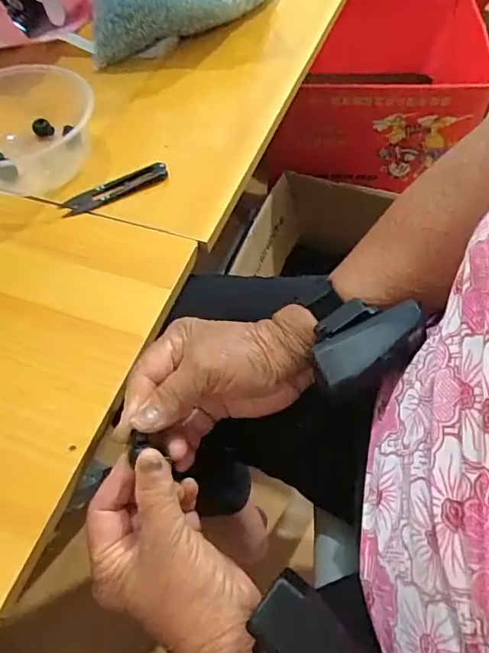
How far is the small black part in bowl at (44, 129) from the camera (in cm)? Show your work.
Endpoints: (31, 128), (54, 128)
True size ≈ 2.3 cm
Size in pixels = 54 − 31 = 23 px
Focal length ≈ 500 px
Depth = focal length × true size ÷ size in pixels = 500 × 2.3 ÷ 23 = 50.0 cm
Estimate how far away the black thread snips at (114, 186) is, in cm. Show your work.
Endpoints: (61, 208), (166, 166)
True size ≈ 10.4 cm
Size in pixels = √((166 − 61)² + (208 − 166)²) = 113 px
Depth = focal length × true size ÷ size in pixels = 500 × 10.4 ÷ 113 = 46.0 cm
